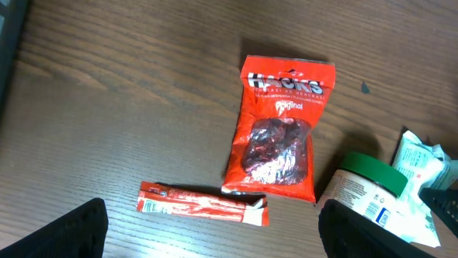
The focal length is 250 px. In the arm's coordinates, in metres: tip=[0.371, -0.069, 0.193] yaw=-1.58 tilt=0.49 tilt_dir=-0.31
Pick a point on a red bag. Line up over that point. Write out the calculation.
Red bag: at (288, 84)
Spot straight below the gripper: (183, 153)
Gap right in the picture ≈ 0.112 m
Gap up in the picture ≈ 0.080 m
Picture right, in the arm's axes = (cos(yaw), sin(yaw)) = (cos(-1.58), sin(-1.58)) = (-0.009, -1.000)
Picture up, in the arm's axes = (-sin(yaw), cos(yaw)) = (1.000, -0.009)
Move = gap right * picture right + gap up * picture up = 0.112 * (-0.009, -1.000) + 0.080 * (1.000, -0.009) = (0.079, -0.113) m
Target = tip + move = (0.371, -0.069) + (0.079, -0.113) = (0.450, -0.182) m
Distance to move = sqrt(0.079^2 + (-0.113)^2) = 0.138 m
Lined up before the move (within 0.02 m)? 0.138 >= 0.02, so no
